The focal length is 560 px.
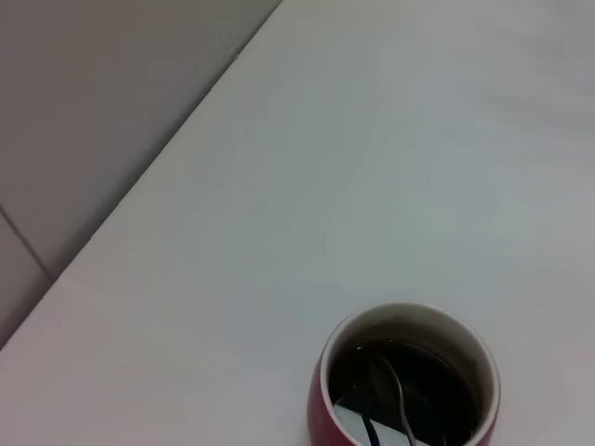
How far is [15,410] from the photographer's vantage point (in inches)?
13.54

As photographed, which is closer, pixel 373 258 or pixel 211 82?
pixel 373 258

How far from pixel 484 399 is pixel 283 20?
0.417m

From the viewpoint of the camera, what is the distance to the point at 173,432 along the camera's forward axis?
1.092 ft

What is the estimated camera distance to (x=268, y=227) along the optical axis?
414 millimetres

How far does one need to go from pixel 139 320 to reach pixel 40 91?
15.4cm

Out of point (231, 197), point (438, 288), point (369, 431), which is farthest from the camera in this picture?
point (231, 197)

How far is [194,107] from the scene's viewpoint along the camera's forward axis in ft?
1.634

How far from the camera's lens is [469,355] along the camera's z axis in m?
0.275

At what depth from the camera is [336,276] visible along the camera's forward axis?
38.8 centimetres

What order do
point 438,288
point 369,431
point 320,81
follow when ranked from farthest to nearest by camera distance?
point 320,81 > point 438,288 > point 369,431

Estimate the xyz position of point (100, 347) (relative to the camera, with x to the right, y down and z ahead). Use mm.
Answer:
(-122, 78, 366)

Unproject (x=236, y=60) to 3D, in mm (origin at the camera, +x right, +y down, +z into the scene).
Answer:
(-50, -152, 525)

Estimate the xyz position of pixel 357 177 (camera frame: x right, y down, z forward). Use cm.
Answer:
(5.1, -3.7, 43.8)

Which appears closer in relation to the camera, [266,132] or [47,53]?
[47,53]

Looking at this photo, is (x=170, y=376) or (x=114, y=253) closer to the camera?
(x=170, y=376)

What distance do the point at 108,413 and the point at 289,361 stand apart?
0.368 feet

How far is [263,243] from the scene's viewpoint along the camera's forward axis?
1.331 ft

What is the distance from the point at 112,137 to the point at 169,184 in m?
0.056

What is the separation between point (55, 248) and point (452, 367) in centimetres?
27.2

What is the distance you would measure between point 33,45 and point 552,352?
13.82 inches

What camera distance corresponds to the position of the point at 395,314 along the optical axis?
28.5cm

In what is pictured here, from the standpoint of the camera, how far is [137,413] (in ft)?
1.116
